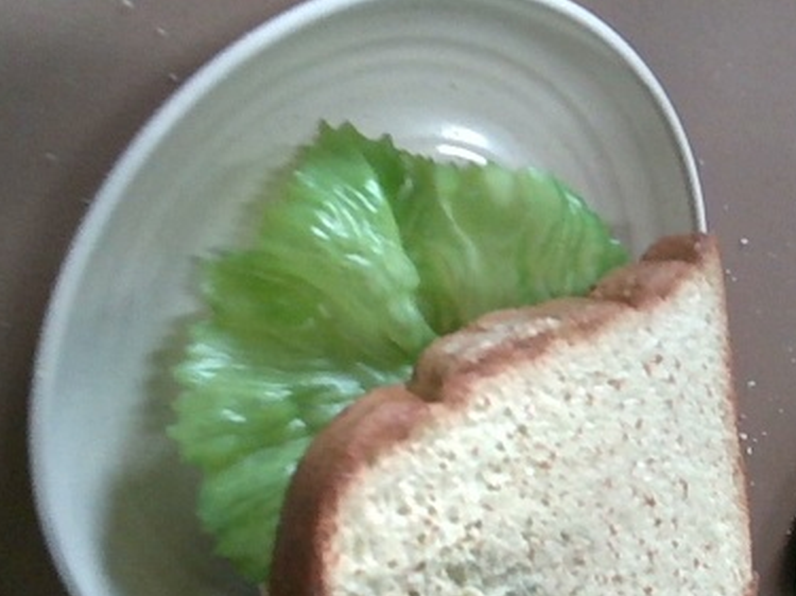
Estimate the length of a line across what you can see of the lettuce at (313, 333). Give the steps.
Physical size: about 9.7 cm
Endpoints: (181, 450), (501, 168)
Size in pixels = sqrt((501 - 181)^2 + (450 - 168)^2) = 427 px
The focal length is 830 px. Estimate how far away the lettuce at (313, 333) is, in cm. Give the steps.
Depth = focal length * physical size / size in pixels = 830 * 9.7 / 427 = 18.9 cm
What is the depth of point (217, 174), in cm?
17.1
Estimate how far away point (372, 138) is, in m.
0.193
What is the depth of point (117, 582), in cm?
18.3
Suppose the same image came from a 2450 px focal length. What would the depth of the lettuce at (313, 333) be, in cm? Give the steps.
Depth = focal length * physical size / size in pixels = 2450 * 9.7 / 427 = 55.7 cm
